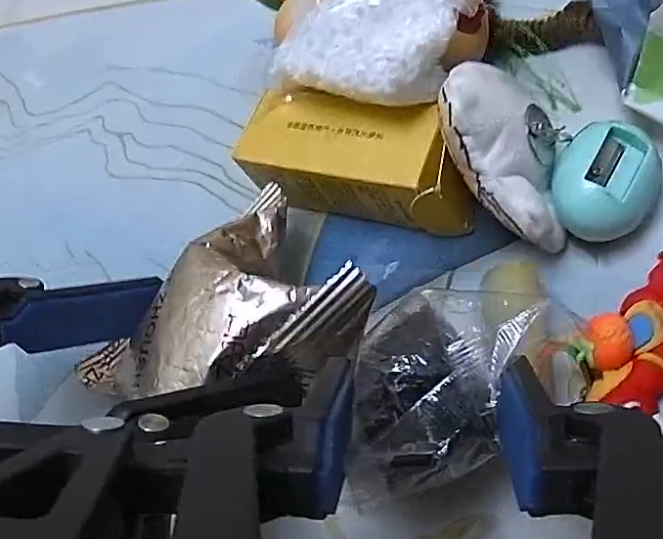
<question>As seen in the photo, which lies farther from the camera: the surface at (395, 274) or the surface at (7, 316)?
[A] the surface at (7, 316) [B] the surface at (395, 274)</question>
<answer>[B]</answer>
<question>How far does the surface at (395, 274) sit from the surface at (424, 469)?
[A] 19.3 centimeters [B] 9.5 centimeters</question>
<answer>[B]</answer>
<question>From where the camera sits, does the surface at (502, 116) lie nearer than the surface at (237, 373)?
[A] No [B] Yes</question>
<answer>[A]</answer>
